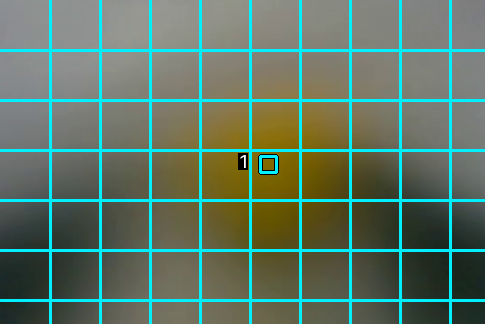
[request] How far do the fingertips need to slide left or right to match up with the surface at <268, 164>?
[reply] right: 0.7 centimetres
